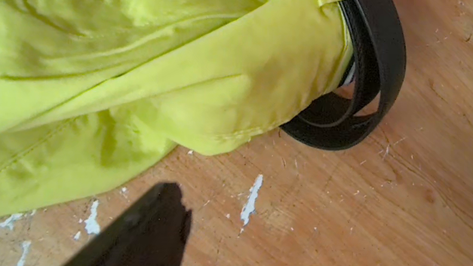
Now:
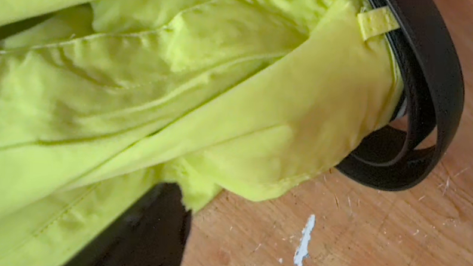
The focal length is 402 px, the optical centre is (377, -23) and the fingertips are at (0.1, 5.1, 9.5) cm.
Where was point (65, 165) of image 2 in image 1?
[31, 100]
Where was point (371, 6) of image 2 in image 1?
out of view
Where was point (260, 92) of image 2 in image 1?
[222, 44]
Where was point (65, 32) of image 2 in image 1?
out of view
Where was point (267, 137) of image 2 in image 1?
[227, 87]
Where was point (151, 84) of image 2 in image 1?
[115, 34]
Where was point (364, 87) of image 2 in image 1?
[317, 48]
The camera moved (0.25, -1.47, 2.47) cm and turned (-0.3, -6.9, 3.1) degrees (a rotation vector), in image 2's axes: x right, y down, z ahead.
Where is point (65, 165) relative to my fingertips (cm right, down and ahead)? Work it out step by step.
Match in image 1: (31, 100)
Lens distortion: small
Corrected for the turn = (31, 100) rotated by (0.3, 6.9, -3.1) degrees = (114, 103)
Parallax in y = 103 − 165 = -62 px
Pixels from centre = 103 − (-23) = 126 px
Depth = (focal length × move down − pixels from centre × move ahead) / parallax = (402 × (-1.47) − 126 × 2.47) / (-62) = (-590.94 − 311.22) / (-62) = -902.16 / (-62) = 14.6 cm
Right of the camera ≈ -11.4 cm
Down from the camera ≈ 6.4 cm
Offset = (right, down, depth) − fingertips = (-11.4, 6.4, 14.6) − (0.1, 5.1, 9.5) = (-11.5, 1.3, 5.1) cm
Would closing now pinch that exact spot? no
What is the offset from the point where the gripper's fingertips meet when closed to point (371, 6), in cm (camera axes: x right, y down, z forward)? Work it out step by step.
Match in image 1: out of view, so can't triangulate
Depth by eye ≈ 21.5 cm
Right of the camera = (x − centre x) × depth / focal length = (371 − 377) × 21.5 / 402 = -0.3 cm
Down from the camera = (y − centre y) × depth / focal length = (6 − (-23)) × 21.5 / 402 = 1.6 cm
Offset = (right, down, depth) − fingertips = (-0.3, 1.6, 21.5) − (0.1, 5.1, 9.5) = (-0.4, -3.5, 12.0) cm
Would closing now pinch that exact spot? no
